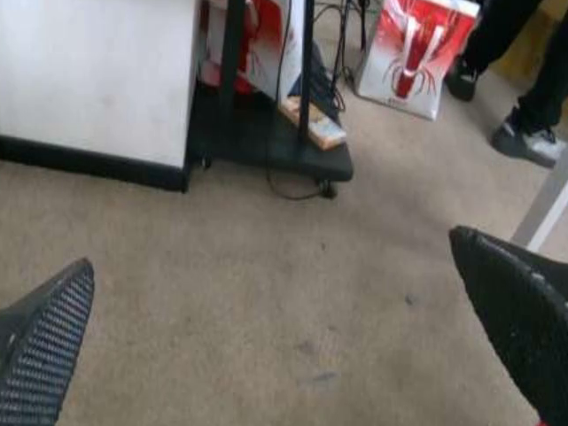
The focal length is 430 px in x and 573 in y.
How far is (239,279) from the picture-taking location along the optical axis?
0.84m

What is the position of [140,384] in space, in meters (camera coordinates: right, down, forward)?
(-0.222, 0.202, 0.643)

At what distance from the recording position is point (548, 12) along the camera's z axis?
1907 millimetres

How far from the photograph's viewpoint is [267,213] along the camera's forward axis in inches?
39.34

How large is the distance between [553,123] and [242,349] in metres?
1.27

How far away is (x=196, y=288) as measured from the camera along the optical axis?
801 mm

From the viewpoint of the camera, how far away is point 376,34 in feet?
4.81

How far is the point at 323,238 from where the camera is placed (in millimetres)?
996

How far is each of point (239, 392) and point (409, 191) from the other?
0.73m

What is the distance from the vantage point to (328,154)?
1091 millimetres

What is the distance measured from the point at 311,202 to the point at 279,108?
226 millimetres

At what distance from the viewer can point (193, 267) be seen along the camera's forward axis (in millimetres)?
833

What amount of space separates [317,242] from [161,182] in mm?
368

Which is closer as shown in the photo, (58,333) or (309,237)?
(58,333)

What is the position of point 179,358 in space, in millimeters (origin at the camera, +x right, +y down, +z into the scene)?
(-172, 182, 692)

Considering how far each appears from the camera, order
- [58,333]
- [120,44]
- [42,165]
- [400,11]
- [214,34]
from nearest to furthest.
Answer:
[58,333] → [120,44] → [42,165] → [214,34] → [400,11]

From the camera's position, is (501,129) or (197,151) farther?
(501,129)

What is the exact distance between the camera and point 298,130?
112.5 centimetres

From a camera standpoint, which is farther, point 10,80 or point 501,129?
point 501,129

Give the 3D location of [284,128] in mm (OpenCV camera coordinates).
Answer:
(0, -162, 1121)

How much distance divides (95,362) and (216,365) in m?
0.20

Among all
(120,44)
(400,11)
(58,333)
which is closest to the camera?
(58,333)

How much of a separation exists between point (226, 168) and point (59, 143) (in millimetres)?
392
